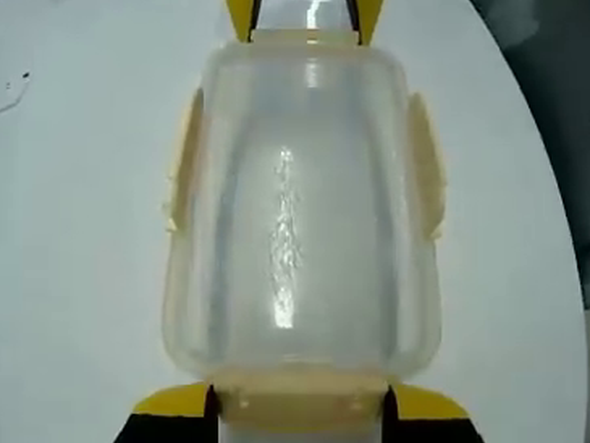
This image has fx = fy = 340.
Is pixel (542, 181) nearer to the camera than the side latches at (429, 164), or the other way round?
The side latches at (429, 164).

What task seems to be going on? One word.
Grasping

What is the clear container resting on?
The clear container is on a white table.

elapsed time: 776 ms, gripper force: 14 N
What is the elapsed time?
776 ms

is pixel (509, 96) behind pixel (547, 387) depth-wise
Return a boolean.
True

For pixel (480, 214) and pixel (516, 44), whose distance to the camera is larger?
Pixel (516, 44).

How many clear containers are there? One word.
One

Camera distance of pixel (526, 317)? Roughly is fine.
Roughly 7 inches.

